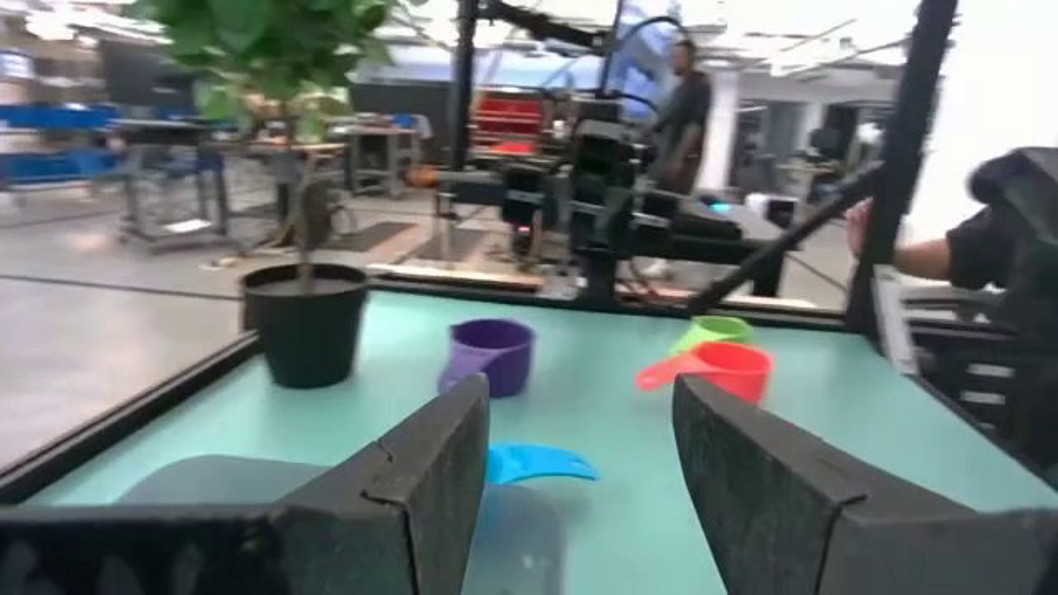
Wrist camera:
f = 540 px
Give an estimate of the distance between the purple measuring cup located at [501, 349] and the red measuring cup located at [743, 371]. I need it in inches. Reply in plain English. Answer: Going straight from the purple measuring cup located at [501, 349] to the red measuring cup located at [743, 371] covers 9.5 inches.
